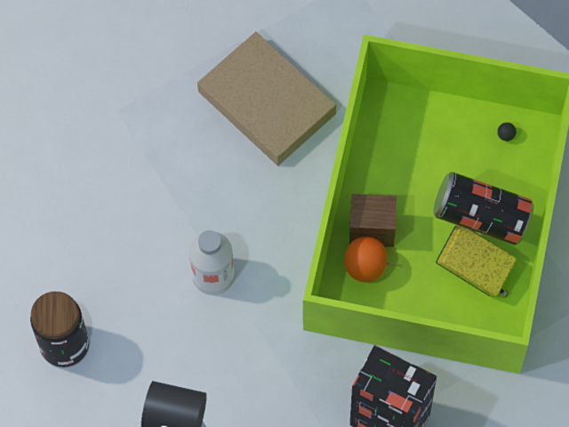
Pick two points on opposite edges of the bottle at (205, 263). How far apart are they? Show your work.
True size: about 5.7 cm
Edge pixels: (190, 265), (232, 260)
Apparent size = sqrt((232 - 190)^2 + (265 - 260)^2) = 42 px
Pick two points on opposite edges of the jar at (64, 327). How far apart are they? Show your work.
True size: about 6.6 cm
Edge pixels: (35, 336), (83, 322)
Apparent size = sqrt((83 - 35)^2 + (336 - 322)^2) = 50 px
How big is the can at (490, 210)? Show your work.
True size: about 13.0 cm
Edge pixels: (437, 192), (529, 224)
Apparent size = sqrt((529 - 437)^2 + (224 - 192)^2) = 97 px
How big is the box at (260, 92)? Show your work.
True size: about 16.7 cm
Edge pixels: (225, 59), (309, 137)
Apparent size = sqrt((309 - 225)^2 + (137 - 59)^2) = 115 px
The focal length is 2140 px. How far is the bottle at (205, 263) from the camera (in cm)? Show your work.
Distance = focal length * true size / apparent size = 2140 * 5.7 / 42 = 290.4 cm
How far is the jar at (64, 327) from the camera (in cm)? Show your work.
Distance = focal length * true size / apparent size = 2140 * 6.6 / 50 = 282.5 cm
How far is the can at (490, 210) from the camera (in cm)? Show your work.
Distance = focal length * true size / apparent size = 2140 * 13.0 / 97 = 286.8 cm
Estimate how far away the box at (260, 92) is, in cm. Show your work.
Distance = focal length * true size / apparent size = 2140 * 16.7 / 115 = 310.8 cm
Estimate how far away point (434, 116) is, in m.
3.05
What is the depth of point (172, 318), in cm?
293.9
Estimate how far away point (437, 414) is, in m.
2.88
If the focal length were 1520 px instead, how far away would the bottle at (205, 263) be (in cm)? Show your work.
Distance = focal length * true size / apparent size = 1520 * 5.7 / 42 = 206.3 cm
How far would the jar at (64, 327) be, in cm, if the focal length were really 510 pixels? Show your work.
Distance = focal length * true size / apparent size = 510 * 6.6 / 50 = 67.3 cm
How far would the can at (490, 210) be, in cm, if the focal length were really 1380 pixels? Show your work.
Distance = focal length * true size / apparent size = 1380 * 13.0 / 97 = 184.9 cm
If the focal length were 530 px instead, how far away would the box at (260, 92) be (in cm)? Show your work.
Distance = focal length * true size / apparent size = 530 * 16.7 / 115 = 77.0 cm
